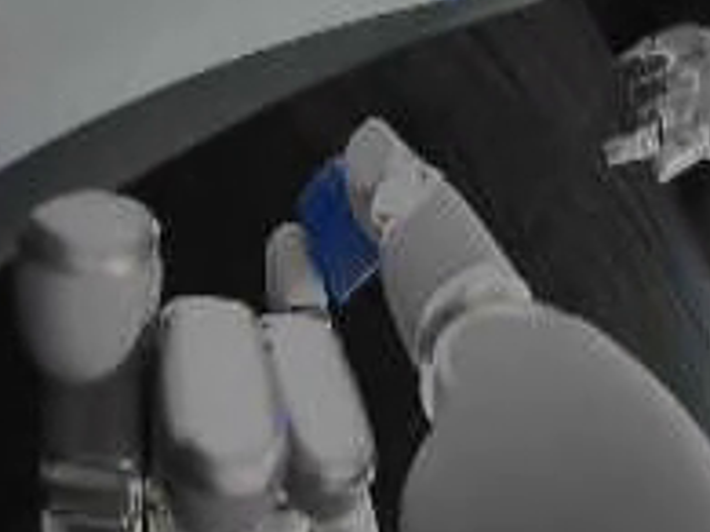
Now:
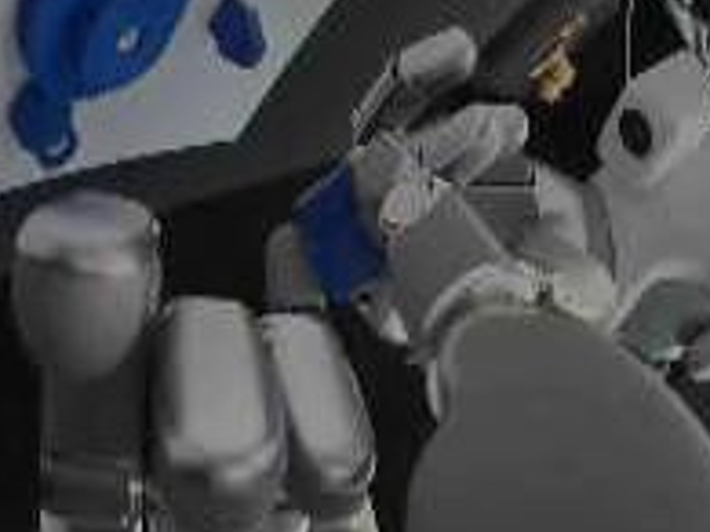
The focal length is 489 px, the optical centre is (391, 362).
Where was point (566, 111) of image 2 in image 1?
out of view
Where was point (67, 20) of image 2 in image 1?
out of view
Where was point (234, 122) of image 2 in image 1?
out of view
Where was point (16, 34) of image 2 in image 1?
out of view
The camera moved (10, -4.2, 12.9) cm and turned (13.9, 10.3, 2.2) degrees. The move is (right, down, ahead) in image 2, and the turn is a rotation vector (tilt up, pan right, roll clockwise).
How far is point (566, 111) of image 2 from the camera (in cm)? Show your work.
Same point in image 1: out of view, so can't triangulate
Depth by eye ≈ 232.6 cm
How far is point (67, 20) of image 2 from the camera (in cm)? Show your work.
Same point in image 1: out of view, so can't triangulate
Depth by eye ≈ 11.2 cm
